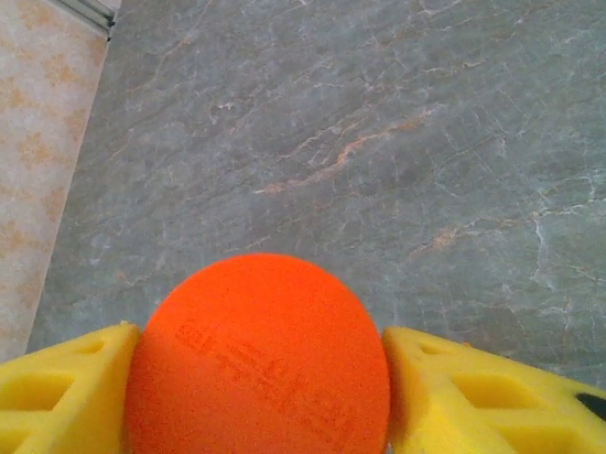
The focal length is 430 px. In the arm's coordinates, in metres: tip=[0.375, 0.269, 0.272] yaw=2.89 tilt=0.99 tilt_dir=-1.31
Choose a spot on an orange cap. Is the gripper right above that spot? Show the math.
Orange cap: at (259, 357)
Spot straight below the gripper: (264, 347)
Error right in the image ≈ 0.008 m
Error up in the image ≈ -0.002 m
Image right, in the arm's axes = (cos(yaw), sin(yaw)) = (cos(2.89), sin(2.89)) = (-0.969, 0.249)
Image up, in the arm's axes = (-sin(yaw), cos(yaw)) = (-0.249, -0.969)
Move = error right × image right + error up × image up = 0.008 × (-0.969, 0.249) + (-0.002) × (-0.249, -0.969) = (-0.007, 0.004) m
New position = tip + move = (0.375, 0.269) + (-0.007, 0.004) = (0.368, 0.273) m
Distance to move = √((-0.007)² + 0.004²) = 0.008 m
Lined up (within 0.02 m)? 0.008 < 0.02, so yes
